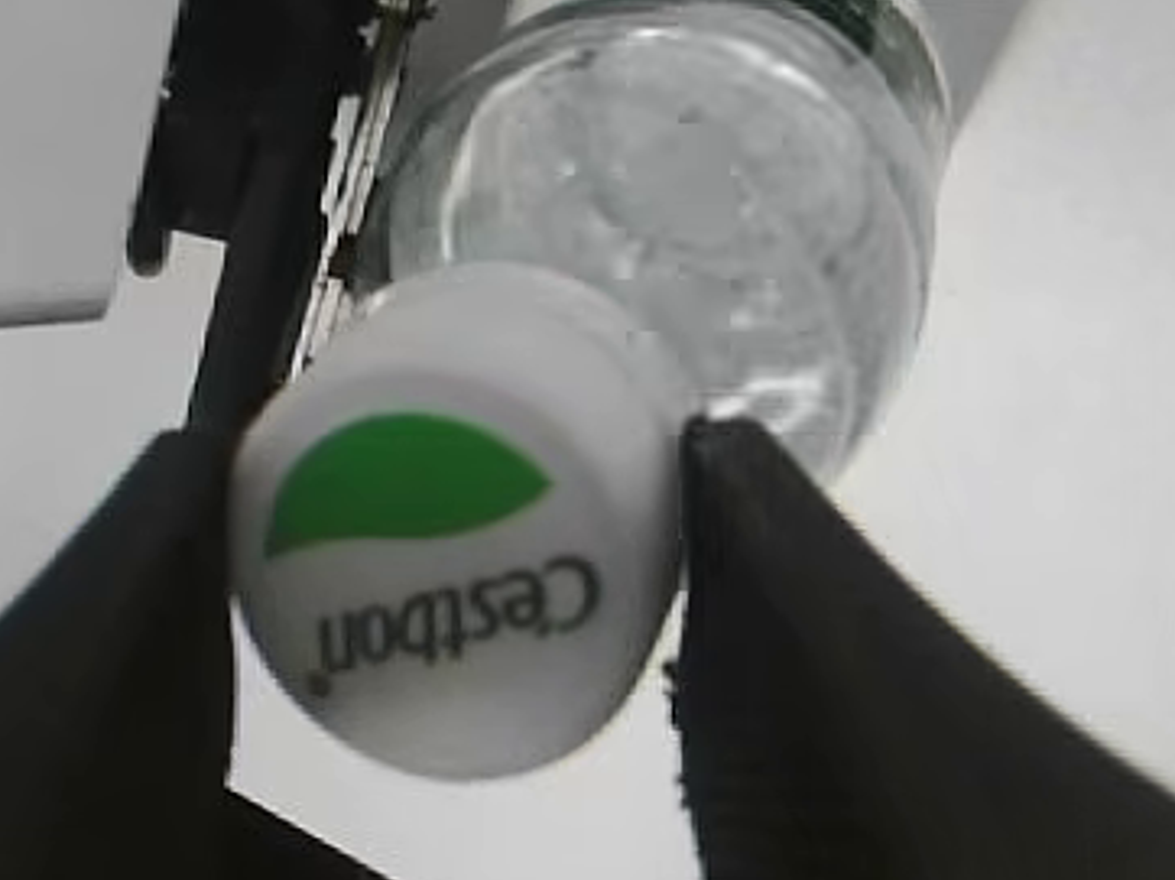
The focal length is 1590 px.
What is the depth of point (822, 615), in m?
0.089
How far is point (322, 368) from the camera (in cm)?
11.1
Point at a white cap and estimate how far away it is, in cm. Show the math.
Location: (456, 553)
Edges: (439, 777), (468, 265)
Size in the image = √((468 - 439)² + (777 - 265)²) = 513 px
Real size ≈ 3.6 cm
Depth = focal length × real size / size in the image = 1590 × 3.6 / 513 = 11.2 cm
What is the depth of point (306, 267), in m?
0.235
